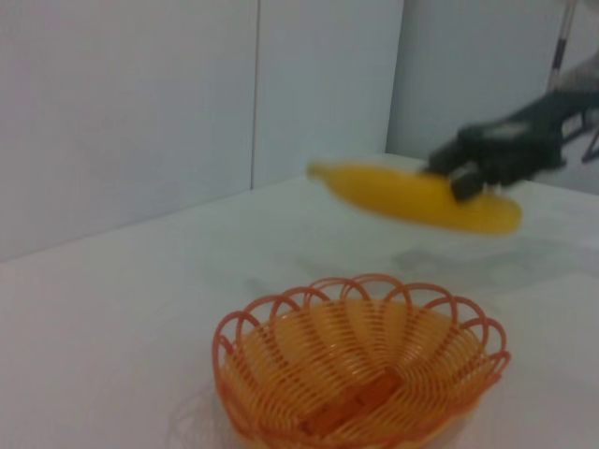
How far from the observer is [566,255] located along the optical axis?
57.3 centimetres

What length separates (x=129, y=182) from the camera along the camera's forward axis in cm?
55.3

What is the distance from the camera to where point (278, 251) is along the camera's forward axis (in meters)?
0.533

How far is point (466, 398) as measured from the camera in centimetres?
28.8

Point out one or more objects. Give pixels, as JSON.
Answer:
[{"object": "banana", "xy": [412, 195]}]

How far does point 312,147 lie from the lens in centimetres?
80.8

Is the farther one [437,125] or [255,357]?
[437,125]

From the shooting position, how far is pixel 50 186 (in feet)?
1.588

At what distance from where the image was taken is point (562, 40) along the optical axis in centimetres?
82.9

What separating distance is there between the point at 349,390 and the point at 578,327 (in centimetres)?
21.6

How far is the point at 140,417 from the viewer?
0.304m

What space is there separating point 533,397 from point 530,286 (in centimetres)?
17.2

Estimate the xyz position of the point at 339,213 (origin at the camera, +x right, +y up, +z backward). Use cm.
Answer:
(5.3, 1.5, -65.2)

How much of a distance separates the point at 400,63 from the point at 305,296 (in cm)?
71.9

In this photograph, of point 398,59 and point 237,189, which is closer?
point 237,189

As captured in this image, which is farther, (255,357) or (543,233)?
(543,233)

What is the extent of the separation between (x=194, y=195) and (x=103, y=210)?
12.0cm

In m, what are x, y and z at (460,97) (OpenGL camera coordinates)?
(0.271, 0.210, -0.929)
